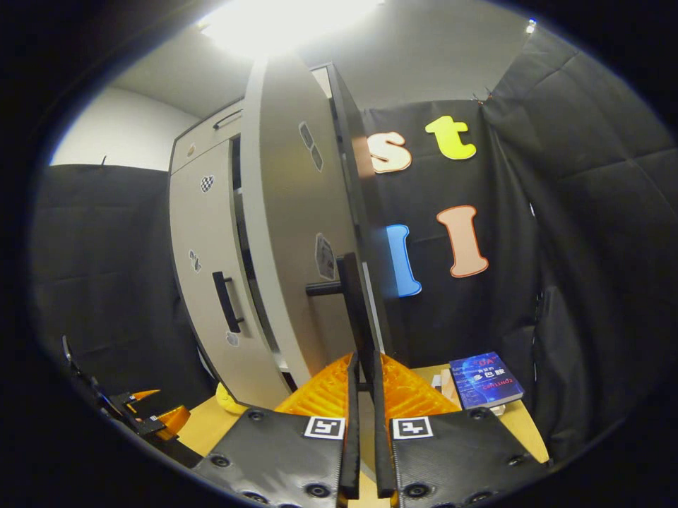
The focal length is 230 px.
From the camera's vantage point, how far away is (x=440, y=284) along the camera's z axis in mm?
401

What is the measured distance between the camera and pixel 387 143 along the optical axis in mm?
427

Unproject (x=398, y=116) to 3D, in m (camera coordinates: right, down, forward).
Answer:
(0.124, -0.359, 0.419)

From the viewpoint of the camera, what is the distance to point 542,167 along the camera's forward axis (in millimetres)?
228

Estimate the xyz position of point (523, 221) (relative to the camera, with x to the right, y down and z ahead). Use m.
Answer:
(0.342, -0.074, 0.318)

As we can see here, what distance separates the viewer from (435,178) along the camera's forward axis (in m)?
0.397

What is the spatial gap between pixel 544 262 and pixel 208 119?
58.2 centimetres

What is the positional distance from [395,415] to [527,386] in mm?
518

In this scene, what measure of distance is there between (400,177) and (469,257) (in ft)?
0.740

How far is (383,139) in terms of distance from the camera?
0.429 metres

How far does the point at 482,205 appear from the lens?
0.366m

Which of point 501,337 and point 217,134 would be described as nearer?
point 217,134

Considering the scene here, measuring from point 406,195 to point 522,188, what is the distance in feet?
0.773

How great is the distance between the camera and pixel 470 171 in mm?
370

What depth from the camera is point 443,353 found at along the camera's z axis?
15.84 inches

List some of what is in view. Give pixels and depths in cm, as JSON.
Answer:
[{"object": "blue book", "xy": [485, 381], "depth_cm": 21.3}]

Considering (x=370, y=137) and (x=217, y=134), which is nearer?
(x=217, y=134)
